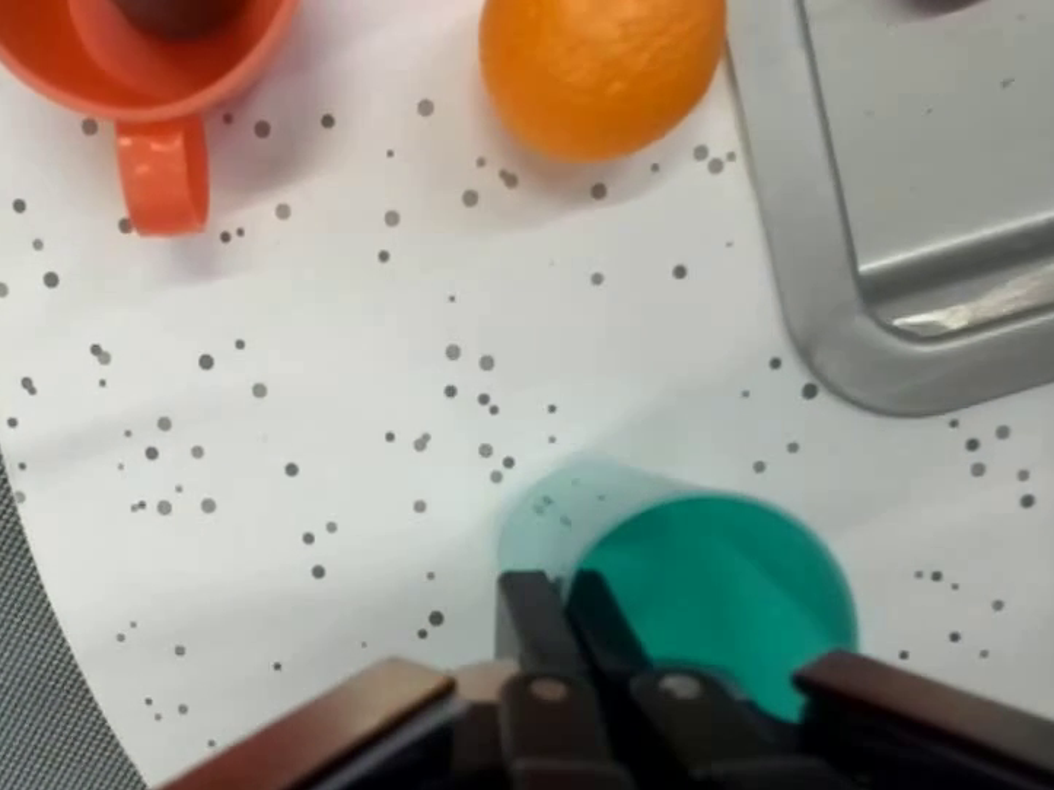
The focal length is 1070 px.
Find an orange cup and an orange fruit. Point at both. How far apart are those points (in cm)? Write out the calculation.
Orange cup: pixel (129, 67), depth ≈ 20.3 cm
Orange fruit: pixel (595, 63), depth ≈ 17.5 cm
Offset in the image plane ≈ 8.4 cm
Depth offset = 20.3 − 17.5 = 2.8 cm
Total distance = √(offset in the image plane² + depth offset²) = √(8.4² + 2.8²) = 8.9 cm
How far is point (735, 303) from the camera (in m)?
0.22
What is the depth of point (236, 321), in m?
0.22
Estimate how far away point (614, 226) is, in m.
0.22
